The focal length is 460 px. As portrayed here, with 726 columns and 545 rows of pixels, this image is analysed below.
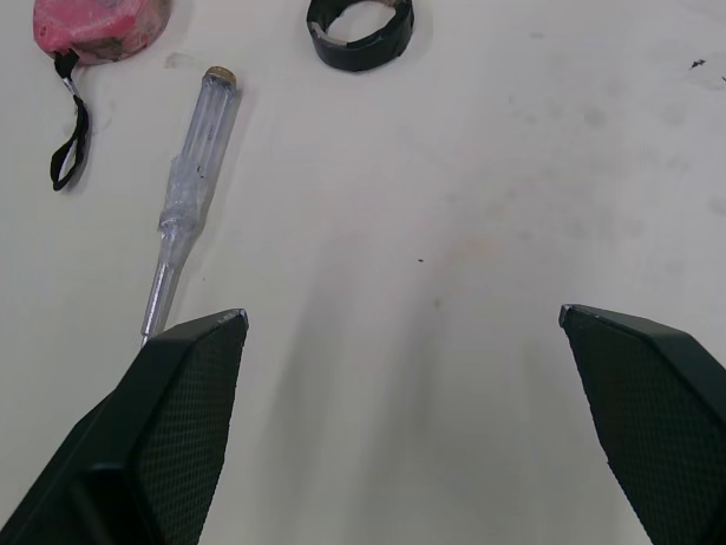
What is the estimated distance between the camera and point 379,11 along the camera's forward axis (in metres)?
0.195

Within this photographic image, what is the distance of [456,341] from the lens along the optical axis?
150 millimetres

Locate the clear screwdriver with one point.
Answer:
(187, 194)

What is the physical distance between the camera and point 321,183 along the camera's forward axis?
0.591ft

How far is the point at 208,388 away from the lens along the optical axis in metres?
0.077

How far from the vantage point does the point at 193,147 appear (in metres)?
0.183

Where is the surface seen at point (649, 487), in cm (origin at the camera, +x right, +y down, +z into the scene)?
(4.5, 3.4, 7.2)

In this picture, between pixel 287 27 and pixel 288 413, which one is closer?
pixel 288 413

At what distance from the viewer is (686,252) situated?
5.89 inches

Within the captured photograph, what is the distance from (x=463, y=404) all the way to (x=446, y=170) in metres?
0.085

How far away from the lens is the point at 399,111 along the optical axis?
0.609 feet

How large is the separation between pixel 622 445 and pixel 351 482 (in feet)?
0.280

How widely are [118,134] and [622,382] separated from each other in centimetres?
21.8

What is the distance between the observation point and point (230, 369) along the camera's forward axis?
0.093 metres

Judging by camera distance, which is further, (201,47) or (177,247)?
(201,47)

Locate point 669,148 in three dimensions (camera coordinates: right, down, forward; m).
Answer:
(0.109, -0.044, 0.163)

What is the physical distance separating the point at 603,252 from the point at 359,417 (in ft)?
0.320

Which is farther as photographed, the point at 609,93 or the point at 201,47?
the point at 201,47
